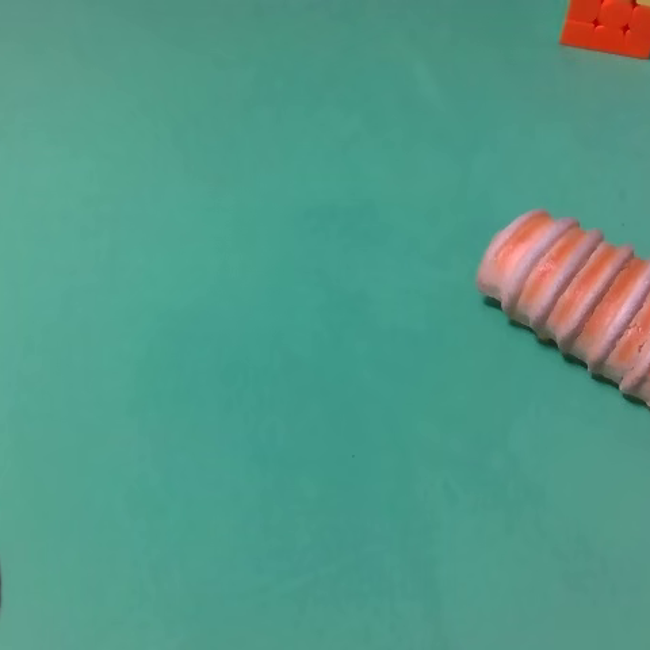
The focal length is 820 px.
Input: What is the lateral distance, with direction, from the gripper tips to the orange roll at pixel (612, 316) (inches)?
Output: Right by 5.4 in.
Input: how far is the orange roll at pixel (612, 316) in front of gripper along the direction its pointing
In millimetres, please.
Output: 239 mm.
